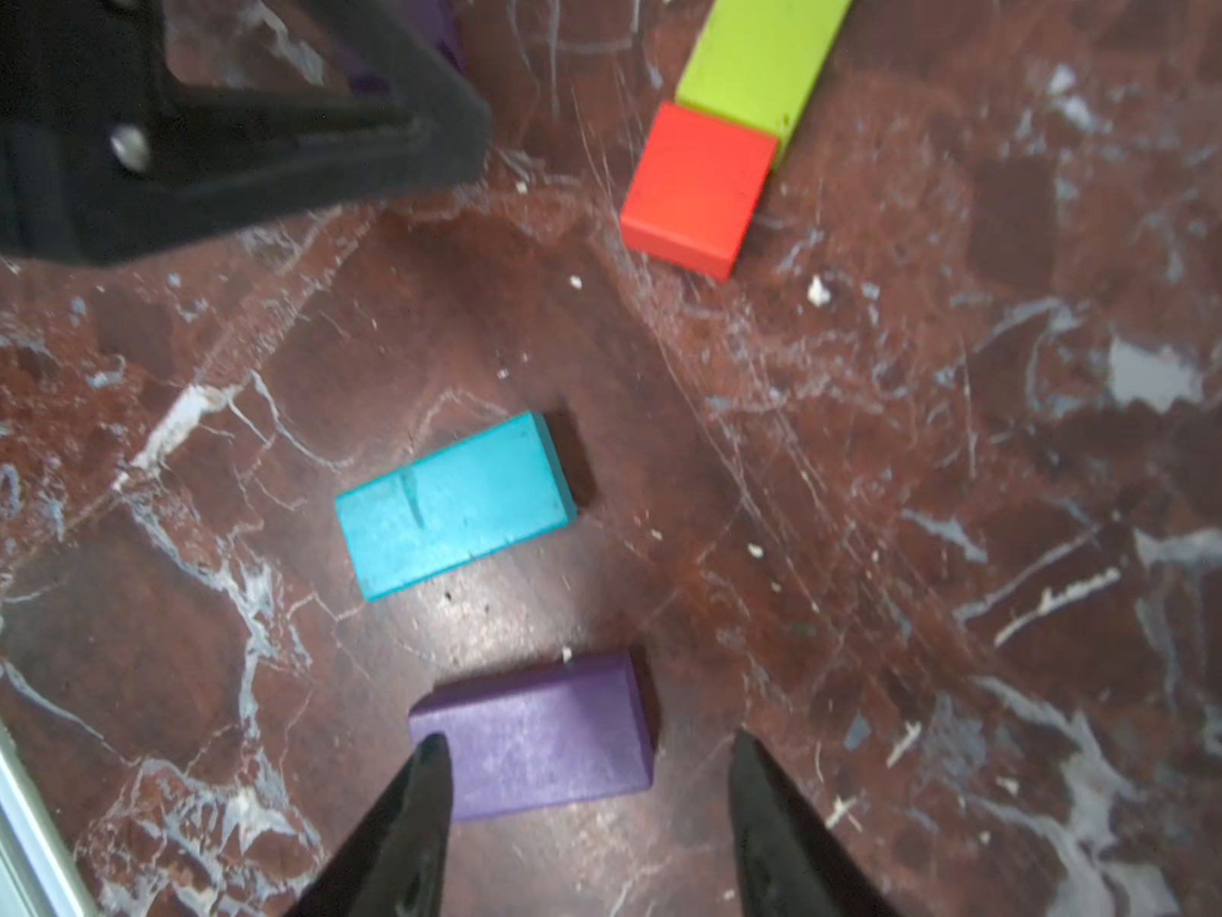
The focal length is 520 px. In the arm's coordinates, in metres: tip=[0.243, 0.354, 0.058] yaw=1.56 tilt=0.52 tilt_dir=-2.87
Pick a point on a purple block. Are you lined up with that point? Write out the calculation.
Purple block: pixel (531, 736)
Going straight down, the gripper lands at: (612, 684)
Gap right in the image: about -0.021 m
Gap up in the image: about -0.013 m
Image right, in the arm's axes = (cos(yaw), sin(yaw)) = (cos(1.56), sin(1.56)) = (0.011, 1.000)
Image up, in the arm's axes = (-sin(yaw), cos(yaw)) = (-1.000, 0.011)
Move = gap right * image right + gap up * image up = -0.021 * (0.011, 1.000) + (-0.013) * (-1.000, 0.011) = (0.013, -0.021) m
Goal = tip + move = (0.243, 0.354) + (0.013, -0.021) = (0.256, 0.333) m
Distance to move = sqrt(0.013^2 + (-0.021)^2) = 0.025 m
Lined up (within 0.02 m)? 0.025 >= 0.02, so no
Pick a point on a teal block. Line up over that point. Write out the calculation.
Teal block: pixel (452, 505)
Going straight down, the gripper lands at: (612, 684)
Gap right in the image: about -0.042 m
Gap up in the image: about 0.042 m
Image right, in the arm's axes = (cos(yaw), sin(yaw)) = (cos(1.56), sin(1.56)) = (0.011, 1.000)
Image up, in the arm's axes = (-sin(yaw), cos(yaw)) = (-1.000, 0.011)
Move = gap right * image right + gap up * image up = -0.042 * (0.011, 1.000) + 0.042 * (-1.000, 0.011) = (-0.042, -0.042) m
Goal = tip + move = (0.243, 0.354) + (-0.042, -0.042) = (0.201, 0.312) m
Distance to move = sqrt((-0.042)^2 + (-0.042)^2) = 0.059 m
Lined up to begin with (within 0.02 m)? 0.059 >= 0.02, so no
